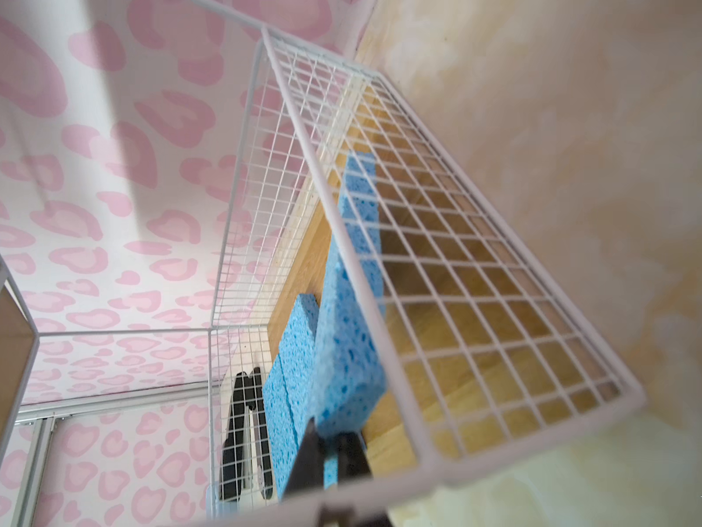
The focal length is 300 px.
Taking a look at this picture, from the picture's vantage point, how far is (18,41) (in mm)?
194

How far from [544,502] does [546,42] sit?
0.506ft

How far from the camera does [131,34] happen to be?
0.691 ft

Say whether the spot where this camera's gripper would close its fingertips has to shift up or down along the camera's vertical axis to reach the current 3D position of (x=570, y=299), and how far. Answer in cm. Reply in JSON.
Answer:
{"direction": "up", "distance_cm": 4.0}

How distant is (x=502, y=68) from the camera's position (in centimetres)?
12.8

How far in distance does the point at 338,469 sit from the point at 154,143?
12.66 inches

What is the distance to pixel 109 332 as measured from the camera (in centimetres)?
47.2

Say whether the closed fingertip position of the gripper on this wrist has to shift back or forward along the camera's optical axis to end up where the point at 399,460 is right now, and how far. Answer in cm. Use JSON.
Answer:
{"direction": "forward", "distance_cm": 5.9}

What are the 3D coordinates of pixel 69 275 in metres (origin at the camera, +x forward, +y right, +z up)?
(0.378, -0.389, -0.015)

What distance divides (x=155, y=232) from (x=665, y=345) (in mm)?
439

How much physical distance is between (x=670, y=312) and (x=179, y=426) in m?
0.981

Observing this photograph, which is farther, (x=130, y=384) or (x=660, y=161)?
(x=130, y=384)

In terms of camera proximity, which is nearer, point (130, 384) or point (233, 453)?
point (233, 453)

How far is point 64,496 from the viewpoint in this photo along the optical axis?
615mm

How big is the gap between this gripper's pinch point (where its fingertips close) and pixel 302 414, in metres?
0.148

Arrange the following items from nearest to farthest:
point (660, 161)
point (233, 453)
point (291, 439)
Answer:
1. point (660, 161)
2. point (291, 439)
3. point (233, 453)

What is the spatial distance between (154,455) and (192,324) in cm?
43.0

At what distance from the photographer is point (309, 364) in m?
0.218

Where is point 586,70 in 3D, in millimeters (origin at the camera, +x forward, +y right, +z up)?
(104, 77, 60)

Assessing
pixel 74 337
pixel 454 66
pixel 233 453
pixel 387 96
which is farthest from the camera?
pixel 74 337

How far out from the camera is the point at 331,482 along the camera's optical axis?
8.5 centimetres

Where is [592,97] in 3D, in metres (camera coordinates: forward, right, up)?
(0.102, 0.078, 0.051)

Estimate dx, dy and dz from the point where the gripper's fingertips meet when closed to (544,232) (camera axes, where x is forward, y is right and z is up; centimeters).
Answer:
(1.9, 7.8, 6.2)

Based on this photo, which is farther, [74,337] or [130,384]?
[130,384]

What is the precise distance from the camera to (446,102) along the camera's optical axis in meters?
0.152

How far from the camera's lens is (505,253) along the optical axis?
0.120 m

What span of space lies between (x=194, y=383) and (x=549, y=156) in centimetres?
95.4
